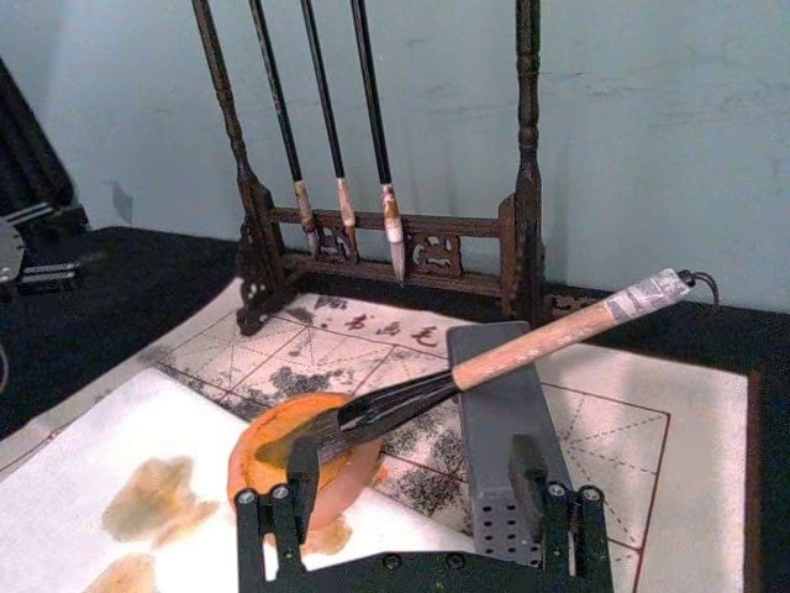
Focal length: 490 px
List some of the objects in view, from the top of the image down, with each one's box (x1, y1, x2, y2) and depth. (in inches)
dark wooden brush stand: [193, 0, 544, 335], 18.5 in
wooden handle paintbrush: [351, 0, 406, 284], 14.3 in
wooden handle paintbrush: [301, 0, 358, 258], 15.0 in
wooden handle paintbrush: [256, 269, 694, 467], 10.7 in
calligraphy practice mat: [133, 282, 747, 592], 11.0 in
gray rectangular box: [447, 321, 572, 566], 9.4 in
white paper sheet: [0, 369, 472, 593], 11.5 in
orange paint dish: [227, 392, 381, 530], 10.8 in

